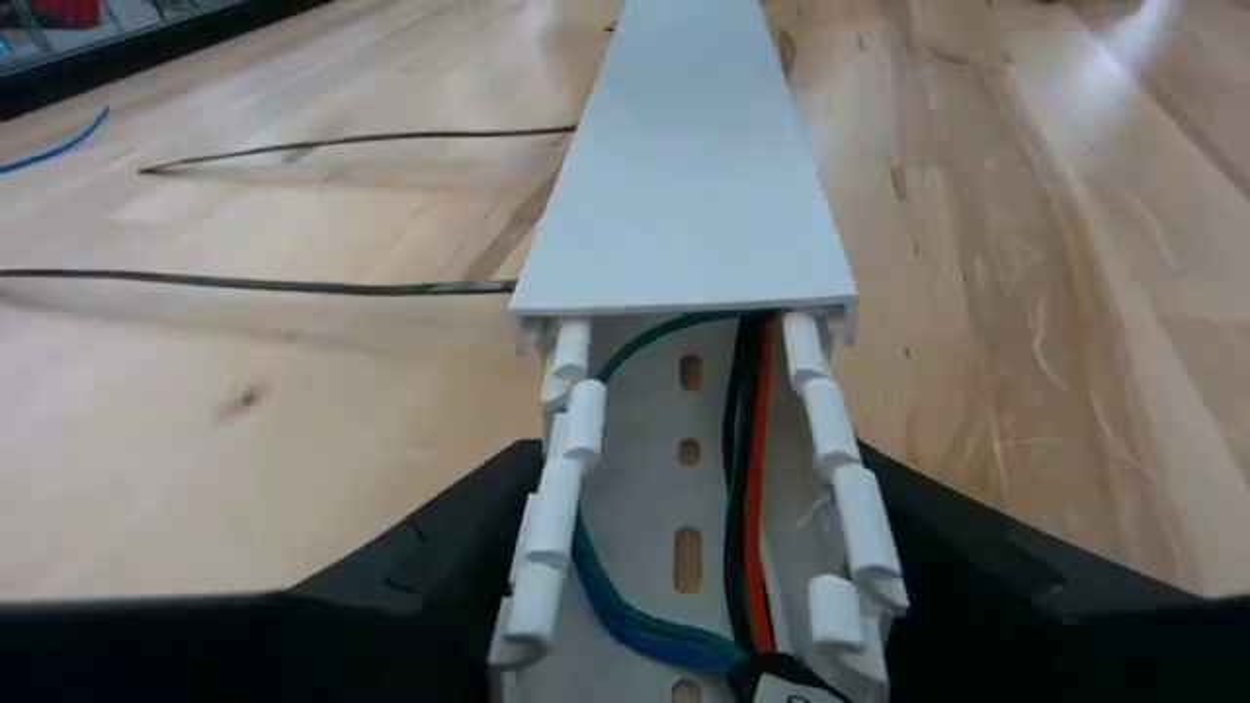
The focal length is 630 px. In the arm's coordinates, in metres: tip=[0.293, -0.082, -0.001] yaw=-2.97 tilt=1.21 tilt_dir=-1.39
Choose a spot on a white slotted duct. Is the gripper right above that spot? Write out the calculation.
White slotted duct: pixel (649, 528)
Where the gripper would land: (687, 511)
Gap right in the picture: about -0.008 m
Gap up in the picture: about -0.003 m
Picture right, in the arm's axes = (cos(yaw), sin(yaw)) = (cos(-2.97), sin(-2.97)) = (-0.985, -0.171)
Picture up, in the arm's axes = (-sin(yaw), cos(yaw)) = (0.171, -0.985)
Move = gap right * picture right + gap up * picture up = -0.008 * (-0.985, -0.171) + (-0.003) * (0.171, -0.985) = (0.007, 0.004) m
New position = tip + move = (0.293, -0.082) + (0.007, 0.004) = (0.300, -0.078) m
Length of the move = sqrt(0.007^2 + 0.004^2) = 0.008 m
Lined up (within 0.02 m)? 0.008 < 0.02, so yes
